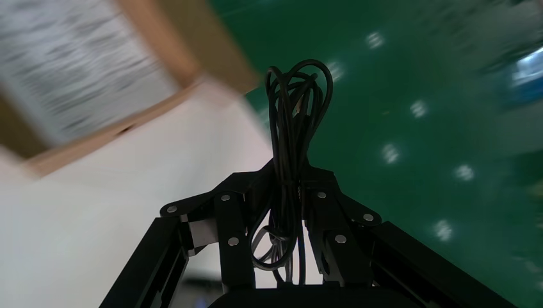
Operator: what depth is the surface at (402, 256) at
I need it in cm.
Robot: Its depth is about 8.3cm.
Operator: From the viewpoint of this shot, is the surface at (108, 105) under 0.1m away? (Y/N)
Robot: N
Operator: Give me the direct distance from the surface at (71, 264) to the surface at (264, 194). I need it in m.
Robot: It comes to 0.244m.
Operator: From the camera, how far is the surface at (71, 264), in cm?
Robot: About 26.3cm.
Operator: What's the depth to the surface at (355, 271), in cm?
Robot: Estimated at 7.4cm.
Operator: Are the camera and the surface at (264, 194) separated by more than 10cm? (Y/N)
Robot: Y
